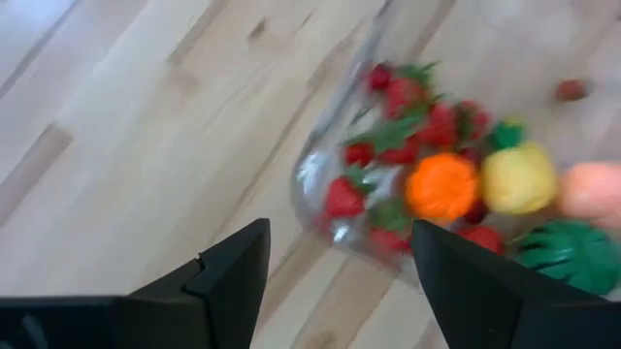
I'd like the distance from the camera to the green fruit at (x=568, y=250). 21.3 centimeters
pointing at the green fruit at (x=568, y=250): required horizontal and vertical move 16.4 centimeters to the right and 6.4 centimeters down
